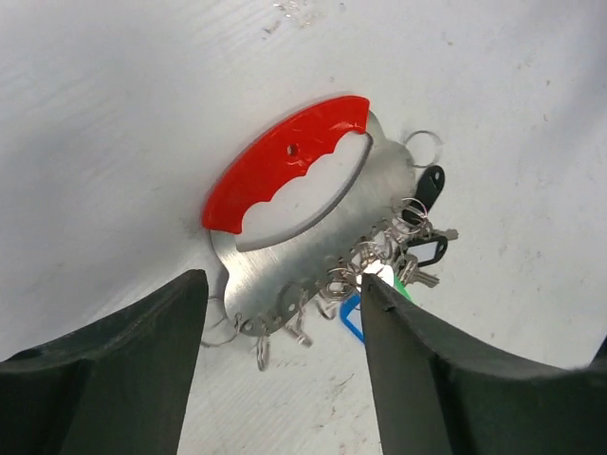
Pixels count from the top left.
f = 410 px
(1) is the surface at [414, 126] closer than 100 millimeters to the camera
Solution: no
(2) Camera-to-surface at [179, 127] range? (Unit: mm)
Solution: 183
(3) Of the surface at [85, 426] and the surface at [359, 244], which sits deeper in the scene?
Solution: surface at [359, 244]
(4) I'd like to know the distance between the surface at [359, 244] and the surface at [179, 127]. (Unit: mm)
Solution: 127
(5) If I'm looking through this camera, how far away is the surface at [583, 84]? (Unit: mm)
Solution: 382
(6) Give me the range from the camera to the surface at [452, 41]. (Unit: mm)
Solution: 275
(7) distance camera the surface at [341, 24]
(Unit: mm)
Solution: 224
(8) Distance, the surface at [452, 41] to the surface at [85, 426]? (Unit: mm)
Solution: 295
